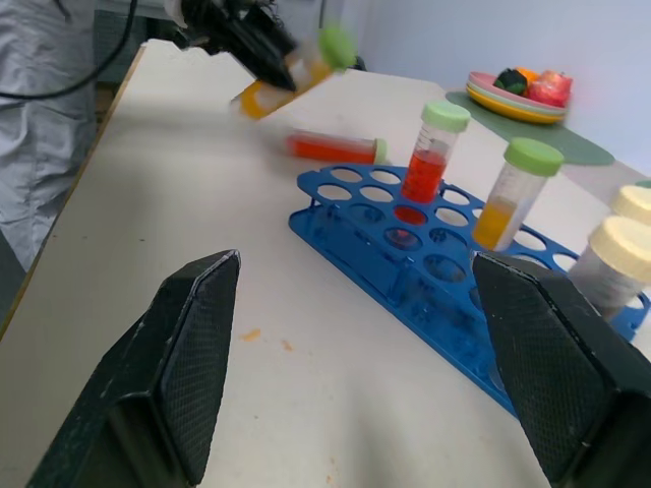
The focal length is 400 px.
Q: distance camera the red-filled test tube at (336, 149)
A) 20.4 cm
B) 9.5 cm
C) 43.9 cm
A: C) 43.9 cm
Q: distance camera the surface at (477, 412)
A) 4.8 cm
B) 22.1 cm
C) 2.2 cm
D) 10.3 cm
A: B) 22.1 cm
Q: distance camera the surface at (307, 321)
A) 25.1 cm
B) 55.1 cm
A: A) 25.1 cm
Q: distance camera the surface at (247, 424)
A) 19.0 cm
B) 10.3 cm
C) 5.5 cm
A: A) 19.0 cm
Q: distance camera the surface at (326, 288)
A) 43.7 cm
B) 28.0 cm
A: B) 28.0 cm
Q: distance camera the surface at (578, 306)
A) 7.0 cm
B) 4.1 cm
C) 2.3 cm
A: A) 7.0 cm
